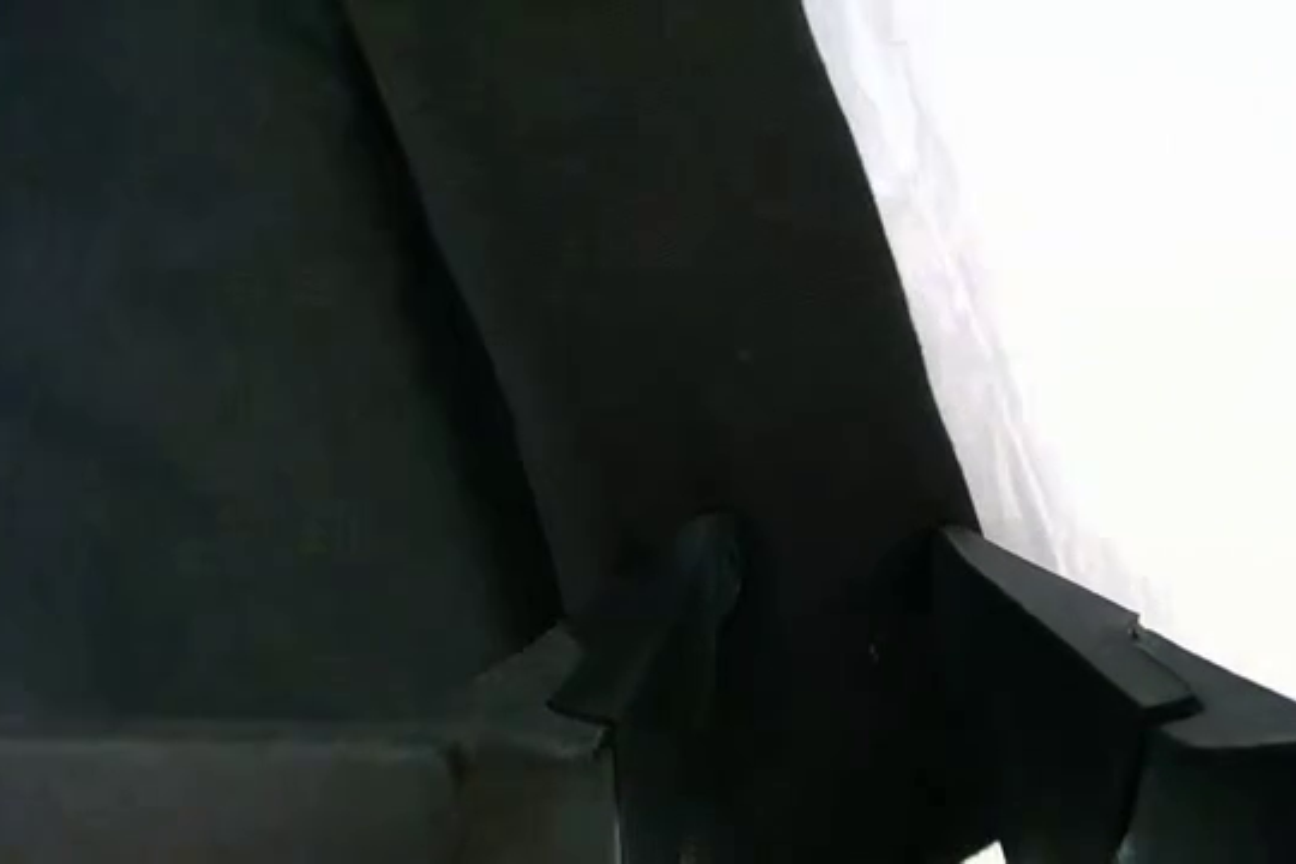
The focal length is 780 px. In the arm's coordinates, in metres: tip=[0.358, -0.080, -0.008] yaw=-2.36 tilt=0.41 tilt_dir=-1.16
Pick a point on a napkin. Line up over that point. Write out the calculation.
Napkin: at (824, 553)
Spot straight below the gripper: (826, 571)
Gap right in the picture ≈ 0.000 m
Gap up in the picture ≈ 0.003 m
Picture right, in the arm's axes = (cos(yaw), sin(yaw)) = (cos(-2.36), sin(-2.36)) = (-0.710, -0.704)
Picture up, in the arm's axes = (-sin(yaw), cos(yaw)) = (0.704, -0.710)
Move = gap right × picture right + gap up × picture up = 0.000 × (-0.710, -0.704) + 0.003 × (0.704, -0.710) = (0.002, -0.002) m
New position = tip + move = (0.358, -0.080) + (0.002, -0.002) = (0.360, -0.082) m
Length of the move = √(0.002² + (-0.002)²) = 0.003 m
Lined up before moving (within 0.02 m)? 0.003 < 0.02, so yes
